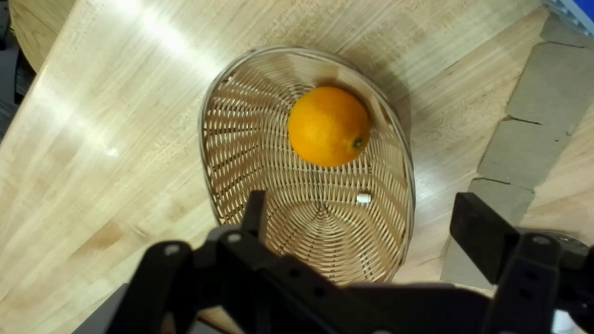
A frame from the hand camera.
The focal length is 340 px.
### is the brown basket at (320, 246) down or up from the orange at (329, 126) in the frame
Down

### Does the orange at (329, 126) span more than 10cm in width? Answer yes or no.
No

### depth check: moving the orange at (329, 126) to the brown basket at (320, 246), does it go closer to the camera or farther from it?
Farther

